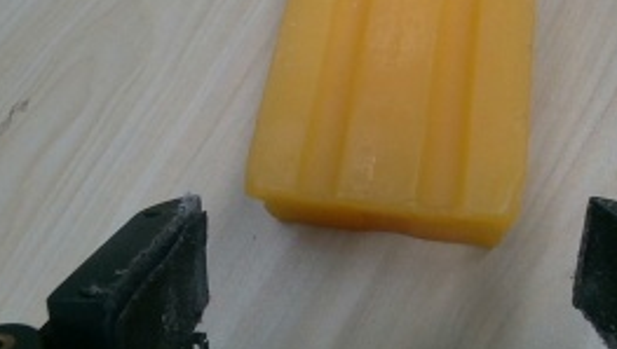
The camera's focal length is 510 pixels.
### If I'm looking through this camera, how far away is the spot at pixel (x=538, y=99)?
15.5 centimeters

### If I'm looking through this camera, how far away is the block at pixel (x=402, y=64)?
13.4 centimeters

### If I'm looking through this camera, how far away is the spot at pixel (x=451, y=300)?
14.0 centimeters

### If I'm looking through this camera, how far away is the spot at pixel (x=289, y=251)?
15.5 centimeters

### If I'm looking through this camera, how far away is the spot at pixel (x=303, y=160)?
13.1 centimeters

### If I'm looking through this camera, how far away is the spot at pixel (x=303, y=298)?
14.9 centimeters

